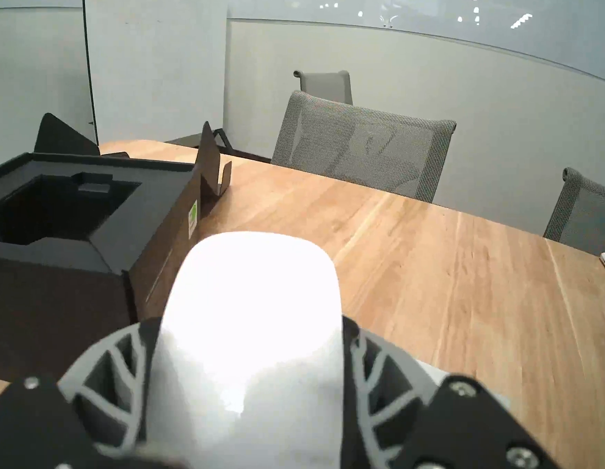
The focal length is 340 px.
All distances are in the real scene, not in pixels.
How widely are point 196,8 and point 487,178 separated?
2.278 m

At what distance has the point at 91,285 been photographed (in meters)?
0.194

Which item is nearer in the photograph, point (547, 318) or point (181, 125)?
point (547, 318)

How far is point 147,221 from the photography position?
0.250m

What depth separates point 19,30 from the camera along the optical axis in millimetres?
1364

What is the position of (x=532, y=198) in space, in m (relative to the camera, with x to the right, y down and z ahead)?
(1.497, -0.227, 2.171)

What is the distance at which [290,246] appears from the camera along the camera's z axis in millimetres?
125

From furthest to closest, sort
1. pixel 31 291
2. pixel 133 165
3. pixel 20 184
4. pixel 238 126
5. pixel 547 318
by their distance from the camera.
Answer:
pixel 238 126, pixel 547 318, pixel 133 165, pixel 20 184, pixel 31 291

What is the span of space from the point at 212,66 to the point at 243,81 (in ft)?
1.165

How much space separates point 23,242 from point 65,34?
6.810 ft

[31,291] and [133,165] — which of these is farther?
[133,165]

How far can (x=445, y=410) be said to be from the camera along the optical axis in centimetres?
7.0

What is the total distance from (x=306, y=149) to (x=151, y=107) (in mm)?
1625

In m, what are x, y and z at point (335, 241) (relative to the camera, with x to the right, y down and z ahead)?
(0.057, 0.011, 0.576)

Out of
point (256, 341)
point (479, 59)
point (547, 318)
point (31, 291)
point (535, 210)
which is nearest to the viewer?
point (256, 341)

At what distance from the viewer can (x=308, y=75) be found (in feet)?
5.133

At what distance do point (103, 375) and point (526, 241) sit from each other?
0.807 metres

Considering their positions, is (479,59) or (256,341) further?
(479,59)

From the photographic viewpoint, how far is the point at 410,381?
8.3 cm

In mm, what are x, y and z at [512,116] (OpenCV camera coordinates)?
(1317, -718, 2053)

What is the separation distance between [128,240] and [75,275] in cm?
4.5

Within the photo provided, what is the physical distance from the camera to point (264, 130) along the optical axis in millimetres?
2850

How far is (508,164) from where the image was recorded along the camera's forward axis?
2168 millimetres
